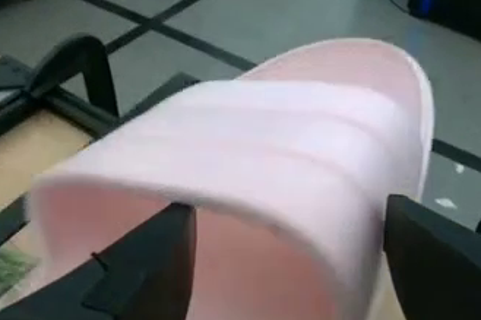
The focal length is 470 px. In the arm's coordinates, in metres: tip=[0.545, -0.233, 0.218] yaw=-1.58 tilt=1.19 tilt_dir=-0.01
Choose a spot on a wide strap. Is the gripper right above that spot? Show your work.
Wide strap: at (256, 164)
Where the gripper would land: (288, 215)
Error right in the image ≈ -0.008 m
Error up in the image ≈ 0.005 m
Image right, in the arm's axes = (cos(yaw), sin(yaw)) = (cos(-1.58), sin(-1.58)) = (-0.009, -1.000)
Image up, in the arm's axes = (-sin(yaw), cos(yaw)) = (1.000, -0.009)
Move = error right · image right + error up · image up = -0.008 · (-0.009, -1.000) + 0.005 · (1.000, -0.009) = (0.005, 0.008) m
New position = tip + move = (0.545, -0.233) + (0.005, 0.008) = (0.550, -0.225) m
Distance to move = √(0.005² + 0.008²) = 0.009 m
Lined up (within 0.02 m)? 0.009 < 0.02, so yes
